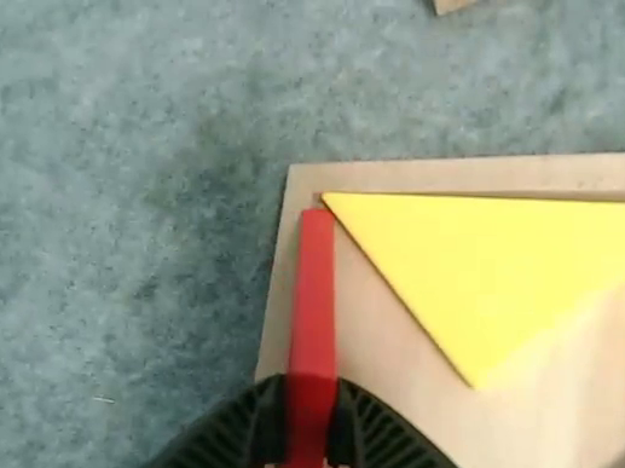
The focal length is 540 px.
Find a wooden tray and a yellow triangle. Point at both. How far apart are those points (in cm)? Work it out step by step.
Wooden tray: at (549, 444), depth ~ 13.3 cm
Yellow triangle: at (487, 271), depth ~ 14.1 cm
Gap across the image ~ 4.4 cm
Depth gap = 14.1 - 13.3 = 0.8 cm
Straight-line distance = sqrt(gap across the image**2 + depth gap**2) = sqrt(4.4**2 + 0.8**2) = 4.5 cm
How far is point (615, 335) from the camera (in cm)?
13.5
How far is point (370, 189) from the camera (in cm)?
15.7
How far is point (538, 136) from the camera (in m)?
0.154
